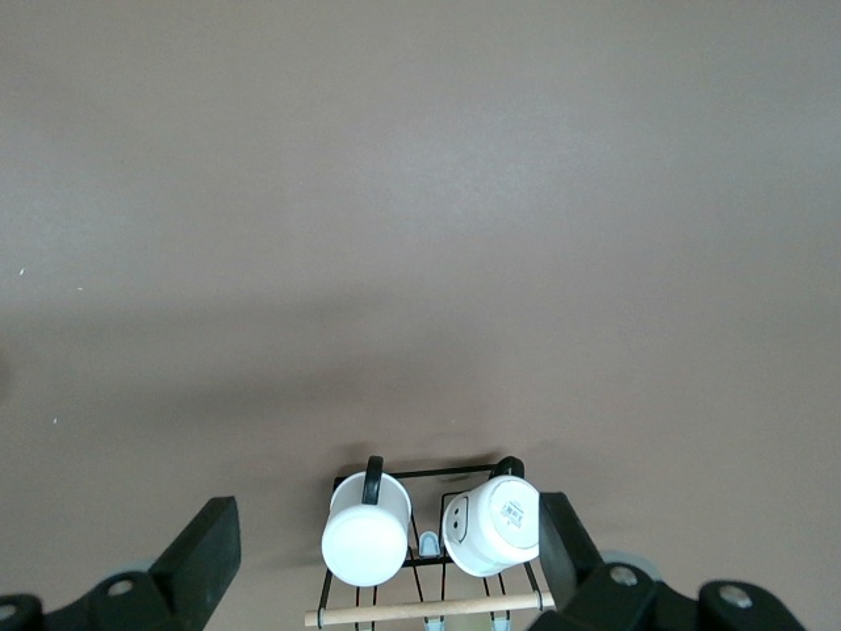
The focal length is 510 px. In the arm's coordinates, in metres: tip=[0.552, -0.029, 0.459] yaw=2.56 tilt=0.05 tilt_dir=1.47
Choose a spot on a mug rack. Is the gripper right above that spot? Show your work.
Mug rack: at (429, 546)
Where the gripper would land: (402, 306)
Error right in the picture ~ 0.025 m
Error up in the picture ~ -0.245 m
Picture right, in the arm's axes = (cos(yaw), sin(yaw)) = (cos(2.56), sin(2.56)) = (-0.836, 0.549)
Picture up, in the arm's axes = (-sin(yaw), cos(yaw)) = (-0.549, -0.836)
Move = error right * picture right + error up * picture up = 0.025 * (-0.836, 0.549) + (-0.245) * (-0.549, -0.836) = (0.114, 0.219) m
New position = tip + move = (0.552, -0.029) + (0.114, 0.219) = (0.666, 0.190) m
Distance to move = sqrt(0.114**2 + 0.219**2) = 0.247 m
Lined up (within 0.02 m)? 0.247 >= 0.02, so no
